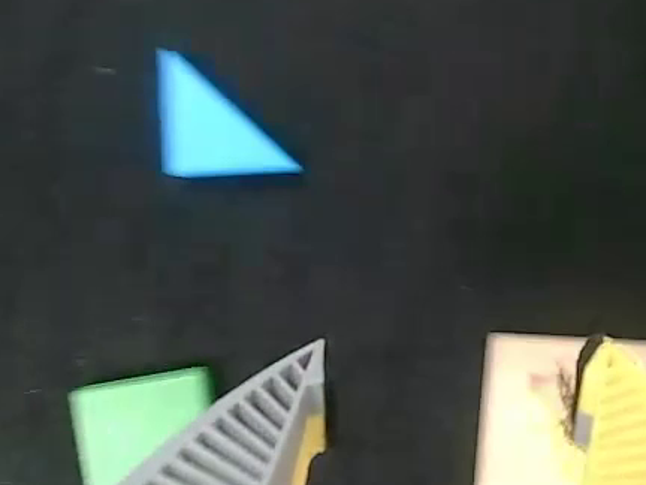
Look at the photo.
From this vantage point, how far off is the green square at (129, 424)?
1) 181 mm 2) 89 mm 3) 127 mm 4) 62 mm
-> 1)
distance from camera to pixel (112, 355)?
1) 107 mm 2) 60 mm 3) 338 mm 4) 190 mm
-> 4)
How far is the green square at (129, 424) from the light blue triangle at (207, 132)?
1) 36 mm 2) 79 mm 3) 53 mm
-> 2)
Depth reading at the light blue triangle at (207, 132)?
1) 292 mm 2) 112 mm 3) 181 mm
-> 3)
